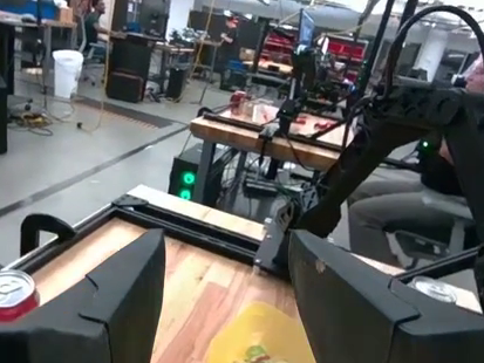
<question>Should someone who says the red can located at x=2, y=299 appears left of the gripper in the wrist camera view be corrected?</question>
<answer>no</answer>
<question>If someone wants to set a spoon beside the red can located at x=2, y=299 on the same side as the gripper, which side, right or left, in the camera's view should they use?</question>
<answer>right</answer>
